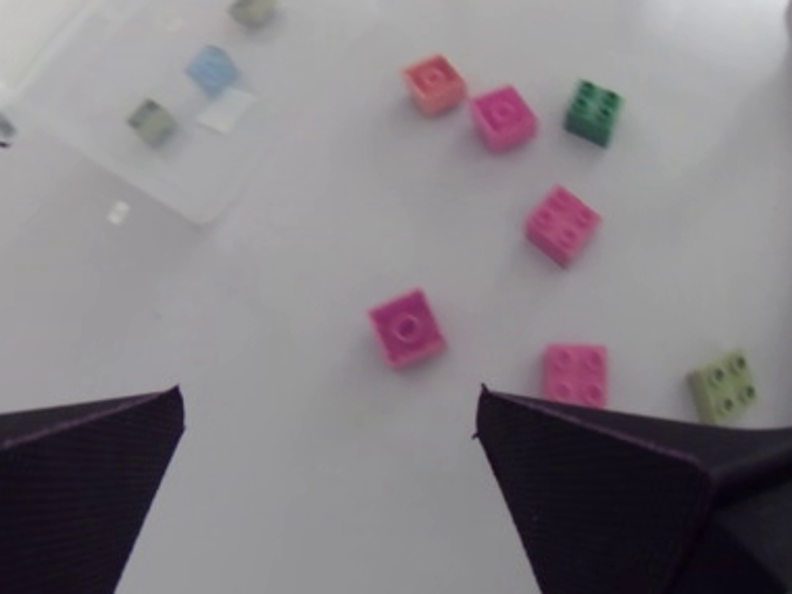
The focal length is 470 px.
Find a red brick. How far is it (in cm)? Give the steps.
Pixel: (407, 330)
Endpoints: (392, 298), (420, 364)
Span in the image = √((420 − 392)² + (364 − 298)²) = 72 px
Actual span ≈ 3.7 cm
Distance = focal length × actual span / span in the image = 470 × 3.7 / 72 = 24.2 cm
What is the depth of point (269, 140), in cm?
33.2
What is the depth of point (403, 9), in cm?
34.1
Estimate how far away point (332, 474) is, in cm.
24.1
